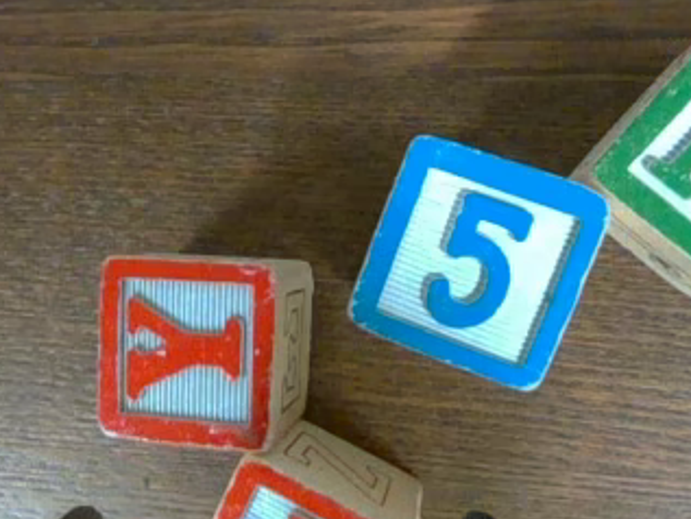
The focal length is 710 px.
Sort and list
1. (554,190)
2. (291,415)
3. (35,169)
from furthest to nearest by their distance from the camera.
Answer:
1. (35,169)
2. (291,415)
3. (554,190)

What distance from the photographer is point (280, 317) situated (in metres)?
0.115

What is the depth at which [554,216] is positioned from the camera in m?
0.105

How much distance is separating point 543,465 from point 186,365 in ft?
0.231

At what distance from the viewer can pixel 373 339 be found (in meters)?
0.140

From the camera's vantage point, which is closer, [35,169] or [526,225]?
[526,225]

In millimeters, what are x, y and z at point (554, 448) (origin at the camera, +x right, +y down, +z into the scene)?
(39, 35, 135)

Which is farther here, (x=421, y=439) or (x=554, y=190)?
(x=421, y=439)

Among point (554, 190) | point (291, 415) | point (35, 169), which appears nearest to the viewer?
point (554, 190)

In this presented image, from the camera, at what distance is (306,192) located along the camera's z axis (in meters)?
0.142

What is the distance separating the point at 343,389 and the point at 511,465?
0.114ft

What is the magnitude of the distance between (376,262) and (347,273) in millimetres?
34

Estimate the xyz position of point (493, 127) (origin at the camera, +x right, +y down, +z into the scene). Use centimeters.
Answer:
(2.7, -2.5, 13.7)

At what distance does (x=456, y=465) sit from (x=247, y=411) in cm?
4.8

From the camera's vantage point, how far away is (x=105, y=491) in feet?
0.486

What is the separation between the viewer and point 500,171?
0.106m

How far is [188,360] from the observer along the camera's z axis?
113 mm

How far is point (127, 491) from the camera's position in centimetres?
14.8

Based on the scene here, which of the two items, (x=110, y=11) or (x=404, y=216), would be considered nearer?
(x=404, y=216)

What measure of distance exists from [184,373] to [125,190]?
5.2cm

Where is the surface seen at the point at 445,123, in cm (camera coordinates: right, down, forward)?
(1.9, -2.6, 13.9)

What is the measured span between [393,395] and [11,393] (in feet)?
0.280

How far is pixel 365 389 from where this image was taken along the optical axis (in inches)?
5.52
